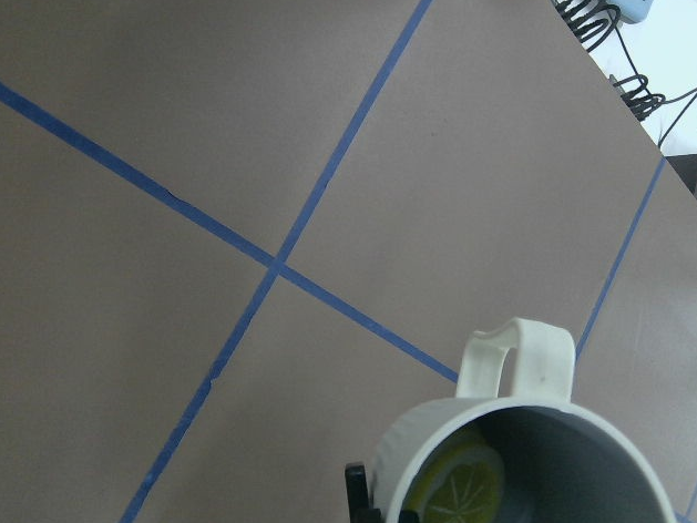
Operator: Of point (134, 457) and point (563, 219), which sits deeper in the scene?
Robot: Point (563, 219)
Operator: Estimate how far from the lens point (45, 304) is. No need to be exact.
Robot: Approximately 13 inches
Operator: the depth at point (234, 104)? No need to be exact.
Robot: Approximately 16 inches
